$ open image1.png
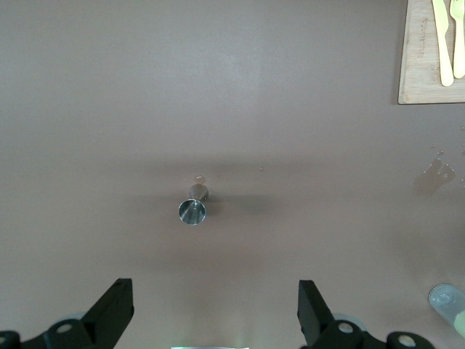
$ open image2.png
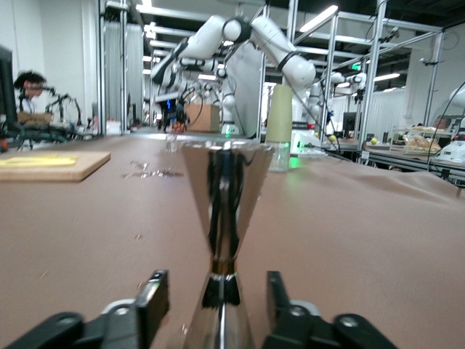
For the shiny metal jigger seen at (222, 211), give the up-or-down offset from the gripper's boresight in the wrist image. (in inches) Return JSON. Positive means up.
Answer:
{"up_in": 2.0}
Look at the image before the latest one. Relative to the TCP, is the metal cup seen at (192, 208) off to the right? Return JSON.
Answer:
{"result": false}
